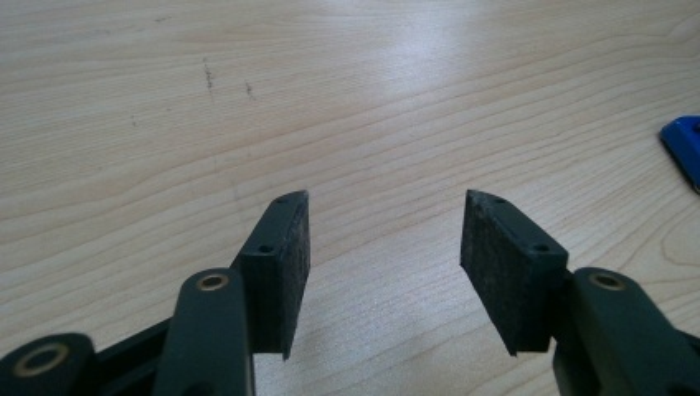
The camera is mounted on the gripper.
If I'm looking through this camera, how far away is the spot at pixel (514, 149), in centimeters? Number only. 18.8
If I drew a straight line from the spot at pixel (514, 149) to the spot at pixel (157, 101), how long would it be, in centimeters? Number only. 19.6
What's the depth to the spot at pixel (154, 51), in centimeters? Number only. 22.4
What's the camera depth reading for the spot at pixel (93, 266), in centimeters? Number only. 14.5
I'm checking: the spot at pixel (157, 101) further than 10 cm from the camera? Yes.
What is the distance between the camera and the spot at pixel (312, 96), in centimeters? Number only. 20.6
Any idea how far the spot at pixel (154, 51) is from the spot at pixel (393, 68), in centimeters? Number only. 15.1
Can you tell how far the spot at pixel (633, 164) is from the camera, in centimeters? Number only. 18.4
